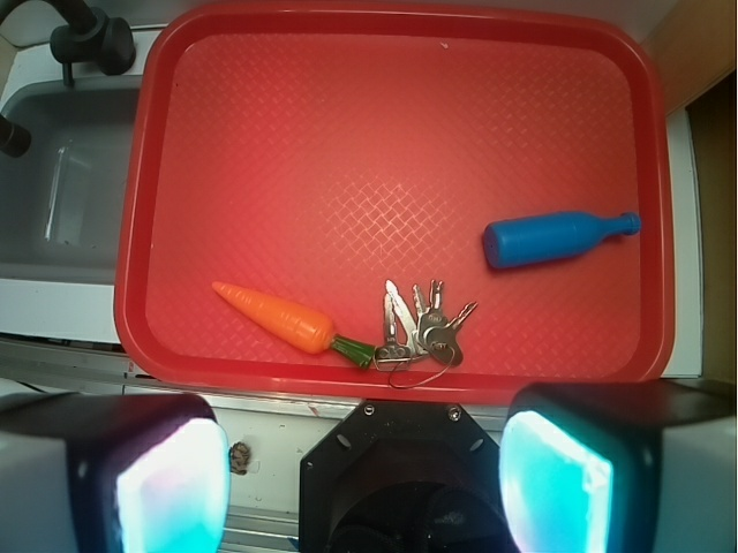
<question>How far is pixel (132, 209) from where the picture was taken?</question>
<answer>About 28.5 cm.</answer>
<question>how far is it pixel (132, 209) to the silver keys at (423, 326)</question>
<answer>About 23.9 cm.</answer>
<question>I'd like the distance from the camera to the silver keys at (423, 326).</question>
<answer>About 27.9 cm.</answer>
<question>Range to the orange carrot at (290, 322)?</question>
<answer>About 26.6 cm.</answer>
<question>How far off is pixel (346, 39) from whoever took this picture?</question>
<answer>About 30.2 cm.</answer>
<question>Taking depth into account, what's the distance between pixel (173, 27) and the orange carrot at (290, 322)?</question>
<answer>About 26.2 cm.</answer>
